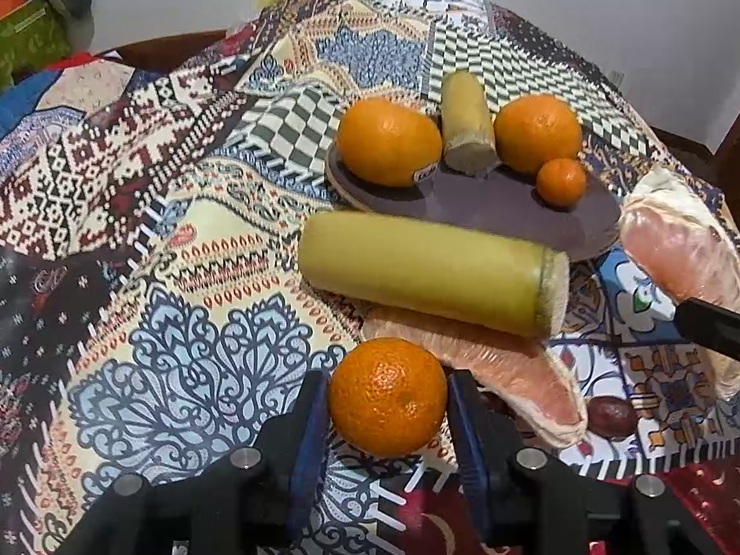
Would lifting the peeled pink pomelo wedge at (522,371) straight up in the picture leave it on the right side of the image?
yes
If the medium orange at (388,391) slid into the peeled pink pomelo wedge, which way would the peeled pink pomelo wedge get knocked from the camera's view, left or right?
right
